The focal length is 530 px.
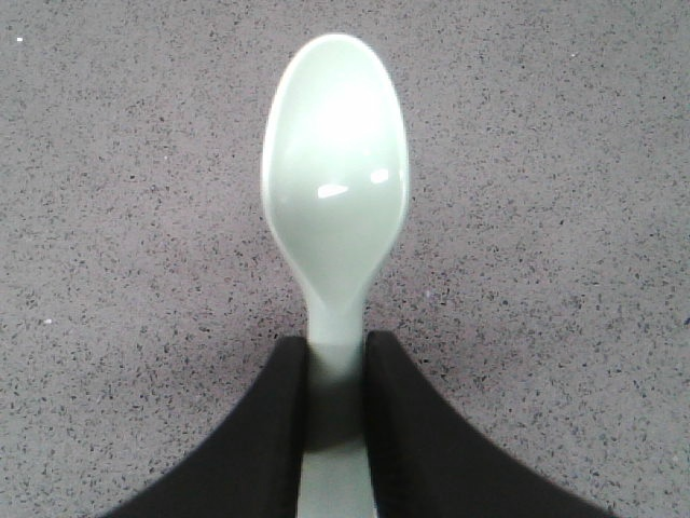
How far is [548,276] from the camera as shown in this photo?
1.095 ft

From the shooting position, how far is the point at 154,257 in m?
0.34

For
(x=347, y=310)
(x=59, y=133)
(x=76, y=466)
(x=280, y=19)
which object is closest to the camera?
(x=347, y=310)

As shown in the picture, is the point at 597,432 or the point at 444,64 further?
the point at 444,64

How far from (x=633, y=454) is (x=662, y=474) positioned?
1.8 centimetres

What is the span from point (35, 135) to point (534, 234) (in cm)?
33.8

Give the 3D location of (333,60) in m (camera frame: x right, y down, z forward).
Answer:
(0.000, -0.039, 0.119)

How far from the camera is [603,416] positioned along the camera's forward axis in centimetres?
30.6

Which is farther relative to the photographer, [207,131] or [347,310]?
[207,131]

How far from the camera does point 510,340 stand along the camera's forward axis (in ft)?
1.05

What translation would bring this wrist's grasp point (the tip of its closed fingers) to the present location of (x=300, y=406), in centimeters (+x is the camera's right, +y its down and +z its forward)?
(-0.6, 0.0, -2.4)

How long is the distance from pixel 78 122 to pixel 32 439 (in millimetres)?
203

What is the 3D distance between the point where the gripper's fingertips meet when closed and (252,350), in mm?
206

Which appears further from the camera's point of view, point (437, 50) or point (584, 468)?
point (437, 50)

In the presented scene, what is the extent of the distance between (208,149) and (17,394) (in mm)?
186

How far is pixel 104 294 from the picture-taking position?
1.079 feet

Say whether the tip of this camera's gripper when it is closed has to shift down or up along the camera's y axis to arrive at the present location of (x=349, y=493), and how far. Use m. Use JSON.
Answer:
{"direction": "down", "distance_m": 0.028}

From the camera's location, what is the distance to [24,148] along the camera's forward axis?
0.36 metres

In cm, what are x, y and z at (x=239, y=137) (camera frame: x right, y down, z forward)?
(-6.3, -6.8, 36.6)

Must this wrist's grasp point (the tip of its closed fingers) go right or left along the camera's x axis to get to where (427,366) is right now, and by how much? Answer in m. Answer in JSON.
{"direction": "right", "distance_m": 0.056}

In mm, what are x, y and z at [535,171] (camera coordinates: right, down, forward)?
(135, -44, 358)

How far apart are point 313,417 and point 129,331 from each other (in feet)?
0.79

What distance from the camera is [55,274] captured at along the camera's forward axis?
0.33 metres

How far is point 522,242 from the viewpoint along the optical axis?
1.119 ft

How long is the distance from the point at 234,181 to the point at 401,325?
0.14 metres

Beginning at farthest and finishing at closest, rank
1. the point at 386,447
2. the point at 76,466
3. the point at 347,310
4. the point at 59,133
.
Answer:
the point at 59,133
the point at 76,466
the point at 347,310
the point at 386,447

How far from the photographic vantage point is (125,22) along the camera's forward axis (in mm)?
399
